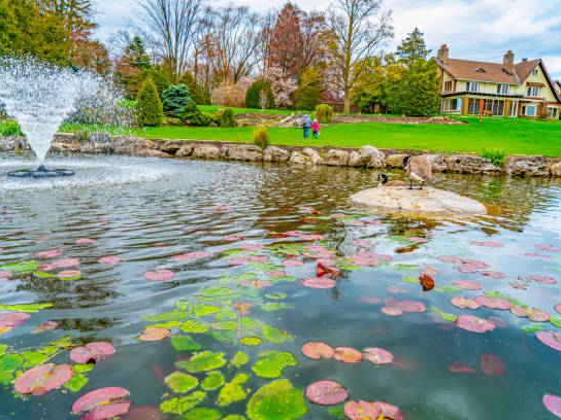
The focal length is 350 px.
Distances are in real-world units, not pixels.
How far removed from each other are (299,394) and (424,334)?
101 centimetres

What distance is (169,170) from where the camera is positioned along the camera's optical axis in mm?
10999

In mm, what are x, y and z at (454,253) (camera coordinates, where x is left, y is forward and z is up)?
(-1906, 3874, -481)

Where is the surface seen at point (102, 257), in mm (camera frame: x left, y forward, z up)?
(1731, 3433, -466)

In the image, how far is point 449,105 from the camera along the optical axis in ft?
153

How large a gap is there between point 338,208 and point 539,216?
338 centimetres

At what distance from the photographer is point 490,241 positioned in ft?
14.3

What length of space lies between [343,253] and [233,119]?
2660 cm

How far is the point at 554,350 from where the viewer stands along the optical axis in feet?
6.87

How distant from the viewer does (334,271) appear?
3.23 metres

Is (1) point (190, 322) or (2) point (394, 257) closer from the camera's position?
(1) point (190, 322)

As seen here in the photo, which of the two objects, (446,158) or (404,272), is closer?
(404,272)

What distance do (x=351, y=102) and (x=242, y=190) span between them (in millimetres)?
40819

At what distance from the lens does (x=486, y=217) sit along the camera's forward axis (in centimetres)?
575

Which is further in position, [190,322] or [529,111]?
[529,111]

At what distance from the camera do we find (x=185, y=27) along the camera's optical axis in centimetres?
4184

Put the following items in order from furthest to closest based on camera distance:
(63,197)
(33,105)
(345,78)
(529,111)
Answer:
(529,111), (345,78), (33,105), (63,197)

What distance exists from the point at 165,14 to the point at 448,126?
33.6m

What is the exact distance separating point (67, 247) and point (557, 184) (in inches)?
494

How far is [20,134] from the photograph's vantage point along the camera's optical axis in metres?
18.2

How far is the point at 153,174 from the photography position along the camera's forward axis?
32.3 feet

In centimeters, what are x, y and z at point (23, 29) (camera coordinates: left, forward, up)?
(1878, 2575, 1320)

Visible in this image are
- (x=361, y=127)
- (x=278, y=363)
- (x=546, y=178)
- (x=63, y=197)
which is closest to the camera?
(x=278, y=363)
